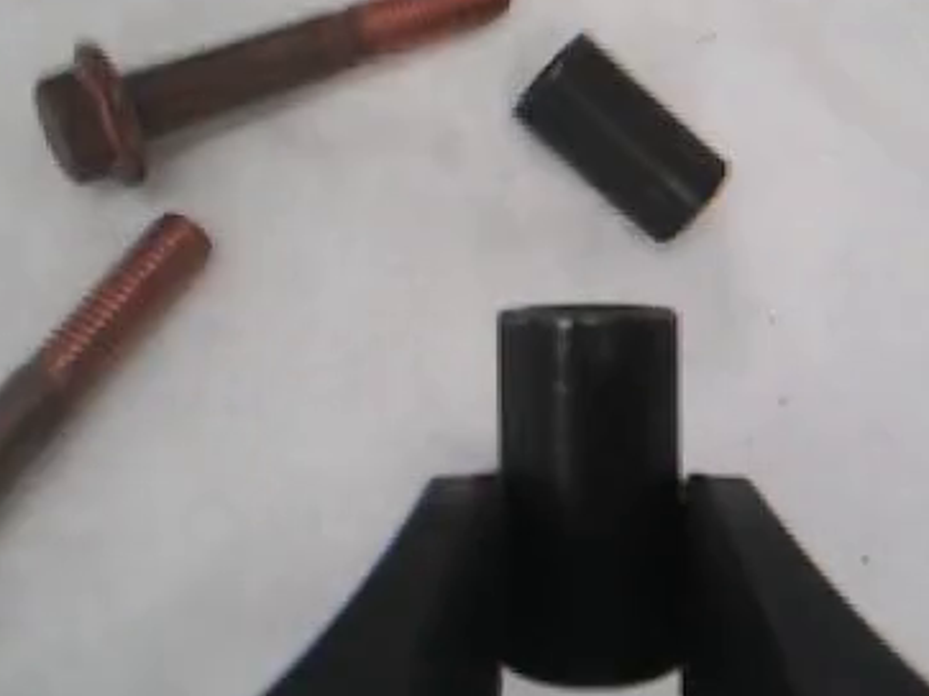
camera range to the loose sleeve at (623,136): 21 cm
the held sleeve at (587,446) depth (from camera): 11 cm
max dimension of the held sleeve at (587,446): 3 cm
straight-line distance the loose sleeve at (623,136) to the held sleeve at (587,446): 11 cm
